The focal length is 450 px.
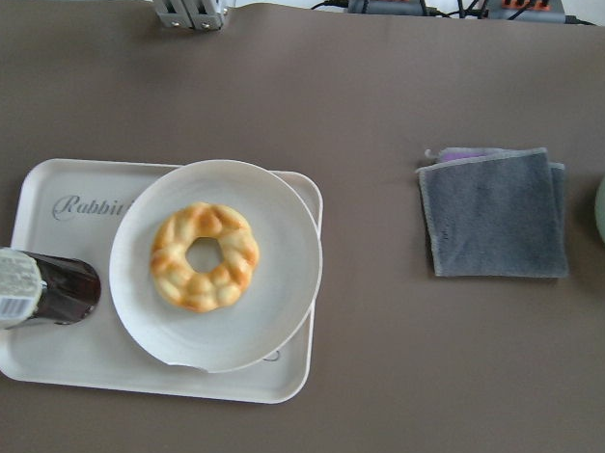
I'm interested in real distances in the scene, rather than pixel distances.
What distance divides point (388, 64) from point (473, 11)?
0.437 feet

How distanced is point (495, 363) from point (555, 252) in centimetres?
11.9

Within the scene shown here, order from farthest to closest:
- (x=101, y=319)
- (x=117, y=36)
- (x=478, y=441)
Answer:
(x=117, y=36) → (x=101, y=319) → (x=478, y=441)

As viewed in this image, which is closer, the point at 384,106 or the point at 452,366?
the point at 452,366

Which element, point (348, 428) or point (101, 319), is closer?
point (348, 428)

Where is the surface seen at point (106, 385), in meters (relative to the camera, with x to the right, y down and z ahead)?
(-0.185, 0.150, 0.422)

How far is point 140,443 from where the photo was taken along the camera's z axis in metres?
0.418

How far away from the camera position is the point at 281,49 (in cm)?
47.5

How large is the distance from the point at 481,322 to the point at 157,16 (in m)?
0.463

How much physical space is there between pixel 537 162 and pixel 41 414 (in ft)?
1.765

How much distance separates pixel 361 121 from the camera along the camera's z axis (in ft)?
1.499

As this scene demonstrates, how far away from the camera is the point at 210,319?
42.8cm

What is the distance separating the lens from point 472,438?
1.325ft

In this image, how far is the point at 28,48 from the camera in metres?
0.492

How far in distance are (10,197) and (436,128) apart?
1.466ft

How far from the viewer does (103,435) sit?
0.421 metres

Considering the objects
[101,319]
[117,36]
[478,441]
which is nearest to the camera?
[478,441]

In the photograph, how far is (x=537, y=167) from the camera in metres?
0.434

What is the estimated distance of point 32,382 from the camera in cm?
43.2

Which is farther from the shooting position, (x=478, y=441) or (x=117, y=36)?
(x=117, y=36)

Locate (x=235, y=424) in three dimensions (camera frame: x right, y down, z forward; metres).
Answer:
(-0.062, 0.185, 0.416)

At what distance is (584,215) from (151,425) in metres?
0.459

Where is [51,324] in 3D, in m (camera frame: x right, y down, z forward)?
(-0.247, 0.097, 0.439)
